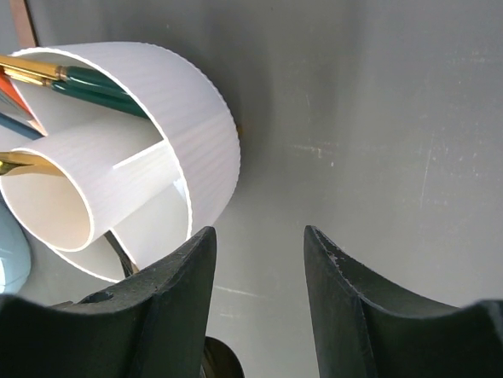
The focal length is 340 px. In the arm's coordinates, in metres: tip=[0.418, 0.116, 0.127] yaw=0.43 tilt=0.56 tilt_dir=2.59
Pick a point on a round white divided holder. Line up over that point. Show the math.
Round white divided holder: at (153, 180)
Where the gripper would land: (311, 158)
Error right in the picture ≈ -0.087 m
Error up in the picture ≈ -0.004 m
Picture right, in the arm's axes = (cos(yaw), sin(yaw)) = (cos(0.43), sin(0.43)) = (0.909, 0.417)
Picture up, in the arm's axes = (-sin(yaw), cos(yaw)) = (-0.417, 0.909)
Move = error right × picture right + error up × picture up = -0.087 × (0.909, 0.417) + (-0.004) × (-0.417, 0.909) = (-0.077, -0.040) m
Goal = tip + move = (0.418, 0.116) + (-0.077, -0.040) = (0.341, 0.076) m
Distance to move = √((-0.077)² + (-0.040)²) = 0.087 m
Already lined up (within 0.02 m)? 0.087 ≥ 0.02, so no
